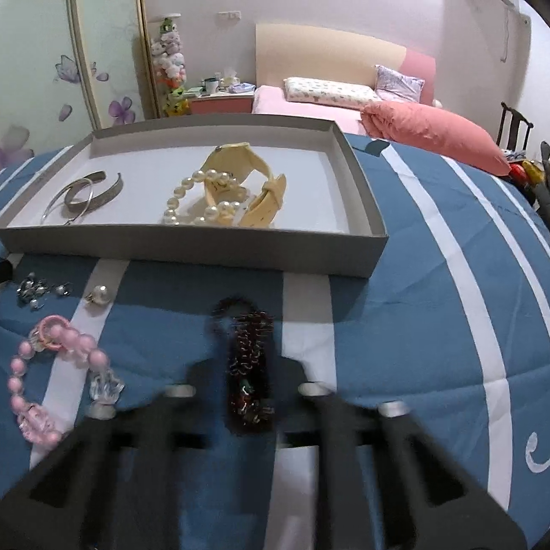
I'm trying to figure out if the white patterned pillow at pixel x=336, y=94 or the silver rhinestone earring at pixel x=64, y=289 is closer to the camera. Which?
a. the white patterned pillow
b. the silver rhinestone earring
b. the silver rhinestone earring
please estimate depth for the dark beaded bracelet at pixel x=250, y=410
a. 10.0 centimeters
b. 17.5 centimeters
a. 10.0 centimeters
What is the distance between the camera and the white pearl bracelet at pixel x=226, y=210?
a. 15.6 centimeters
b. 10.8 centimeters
a. 15.6 centimeters
